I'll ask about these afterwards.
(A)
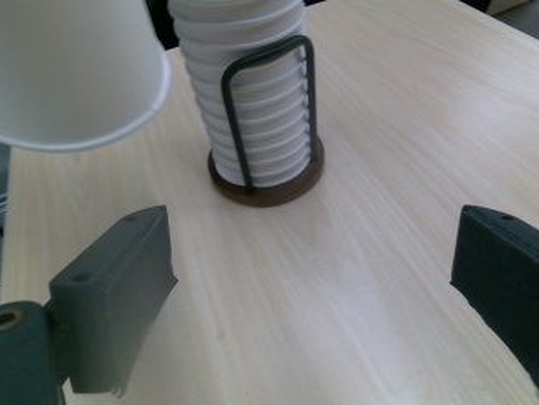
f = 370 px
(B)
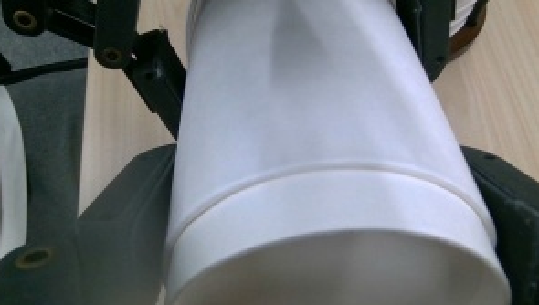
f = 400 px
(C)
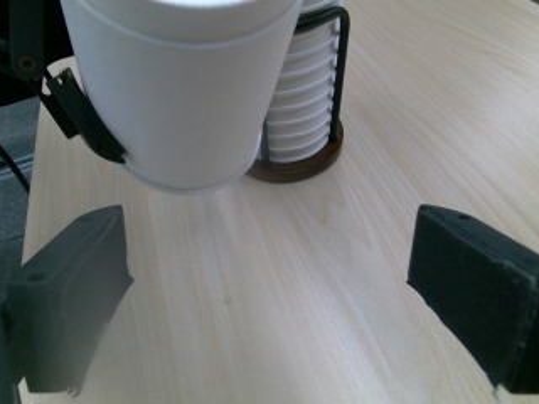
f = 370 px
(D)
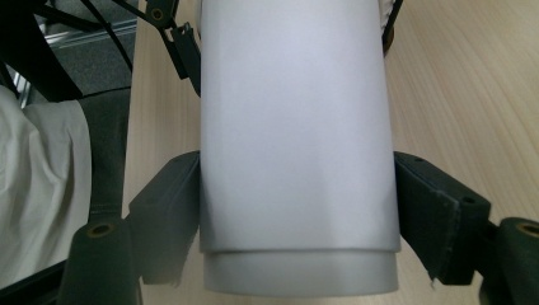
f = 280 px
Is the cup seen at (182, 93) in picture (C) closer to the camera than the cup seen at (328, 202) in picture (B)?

No

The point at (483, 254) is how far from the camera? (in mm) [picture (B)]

63 mm

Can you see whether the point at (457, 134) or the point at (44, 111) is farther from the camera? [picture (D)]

The point at (44, 111)

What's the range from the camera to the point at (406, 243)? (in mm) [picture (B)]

61 mm

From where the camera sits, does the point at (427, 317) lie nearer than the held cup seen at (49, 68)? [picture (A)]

No

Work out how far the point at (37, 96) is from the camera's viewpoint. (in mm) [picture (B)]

377 mm

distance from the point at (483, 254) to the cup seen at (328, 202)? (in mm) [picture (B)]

27 mm

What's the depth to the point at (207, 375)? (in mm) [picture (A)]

230 mm

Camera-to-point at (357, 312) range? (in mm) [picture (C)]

240 mm

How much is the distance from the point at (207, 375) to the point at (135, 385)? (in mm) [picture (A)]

47 mm

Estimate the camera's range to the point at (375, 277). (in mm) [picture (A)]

256 mm

